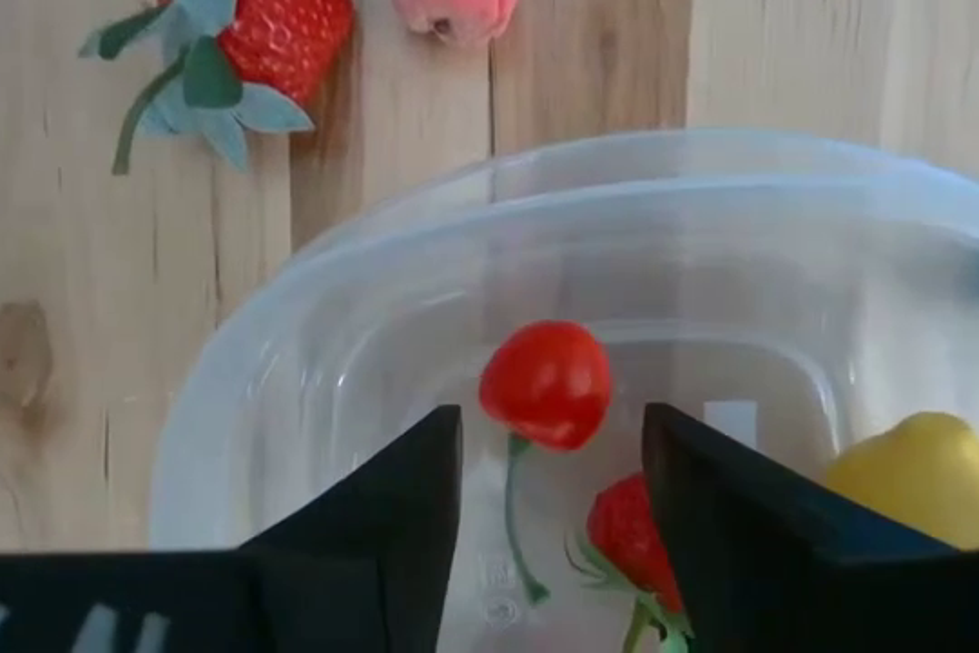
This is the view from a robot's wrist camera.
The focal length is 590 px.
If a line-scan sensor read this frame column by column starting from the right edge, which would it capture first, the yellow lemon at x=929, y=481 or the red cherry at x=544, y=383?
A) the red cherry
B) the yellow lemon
B)
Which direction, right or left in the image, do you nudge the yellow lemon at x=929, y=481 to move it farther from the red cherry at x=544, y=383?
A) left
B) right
B)
